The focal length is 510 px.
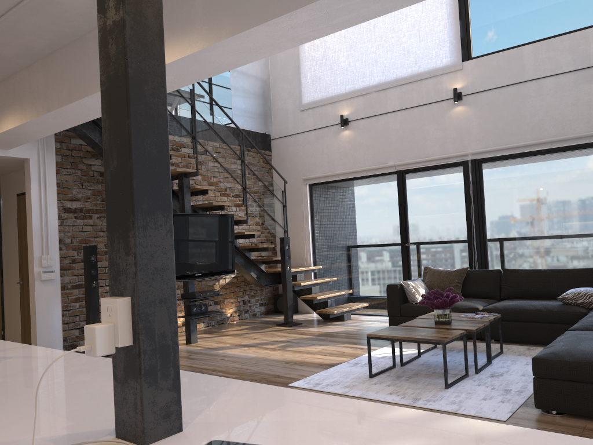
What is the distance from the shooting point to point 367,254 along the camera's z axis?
753cm

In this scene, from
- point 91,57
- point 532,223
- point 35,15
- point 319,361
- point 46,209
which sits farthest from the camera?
point 532,223

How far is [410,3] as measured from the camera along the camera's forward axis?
248 cm

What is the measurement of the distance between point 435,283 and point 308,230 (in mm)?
2579

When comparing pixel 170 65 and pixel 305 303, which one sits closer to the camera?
pixel 170 65

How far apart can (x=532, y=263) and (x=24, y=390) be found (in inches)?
232

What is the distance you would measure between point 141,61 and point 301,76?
740cm

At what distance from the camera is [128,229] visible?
104cm

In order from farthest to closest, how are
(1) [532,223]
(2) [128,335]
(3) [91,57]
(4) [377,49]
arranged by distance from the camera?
(4) [377,49] > (1) [532,223] > (3) [91,57] > (2) [128,335]

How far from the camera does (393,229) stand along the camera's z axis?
23.8 feet

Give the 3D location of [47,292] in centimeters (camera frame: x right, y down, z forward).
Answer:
(-268, 66, 551)

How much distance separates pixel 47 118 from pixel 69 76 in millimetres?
549

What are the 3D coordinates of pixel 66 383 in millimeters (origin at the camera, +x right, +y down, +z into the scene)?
(-695, 464, 1554)

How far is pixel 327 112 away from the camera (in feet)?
25.8

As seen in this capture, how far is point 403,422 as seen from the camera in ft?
3.52

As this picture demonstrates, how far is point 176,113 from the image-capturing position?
19.1 feet

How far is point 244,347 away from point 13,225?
3.50m

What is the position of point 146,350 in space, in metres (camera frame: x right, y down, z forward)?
(-0.30, 0.24, 1.03)

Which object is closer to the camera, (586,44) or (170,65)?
(170,65)

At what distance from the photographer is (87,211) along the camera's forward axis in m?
5.93

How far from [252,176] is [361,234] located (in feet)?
6.30

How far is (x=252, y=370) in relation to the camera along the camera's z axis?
14.9 feet

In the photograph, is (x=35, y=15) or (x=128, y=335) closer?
(x=128, y=335)
